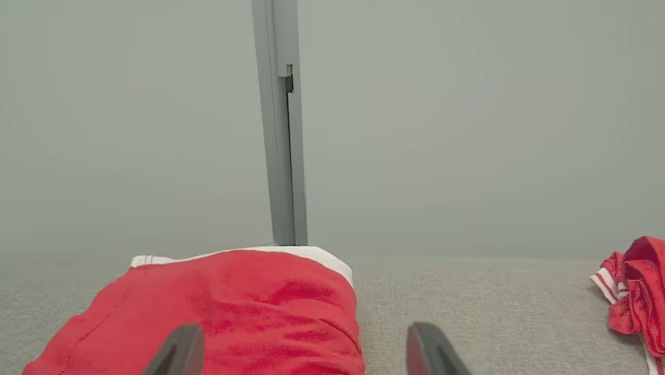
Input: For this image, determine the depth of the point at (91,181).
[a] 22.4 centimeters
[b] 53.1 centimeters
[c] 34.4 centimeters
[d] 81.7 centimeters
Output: [d] 81.7 centimeters
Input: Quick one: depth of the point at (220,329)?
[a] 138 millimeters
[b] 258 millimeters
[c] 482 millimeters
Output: [b] 258 millimeters
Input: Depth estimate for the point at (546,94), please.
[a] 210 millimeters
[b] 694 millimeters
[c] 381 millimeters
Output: [b] 694 millimeters
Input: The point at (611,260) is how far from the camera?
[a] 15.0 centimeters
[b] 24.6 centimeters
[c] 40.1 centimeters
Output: [c] 40.1 centimeters
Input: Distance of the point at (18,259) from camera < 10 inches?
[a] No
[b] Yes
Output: [a] No
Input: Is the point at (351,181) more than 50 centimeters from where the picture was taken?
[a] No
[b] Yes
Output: [b] Yes
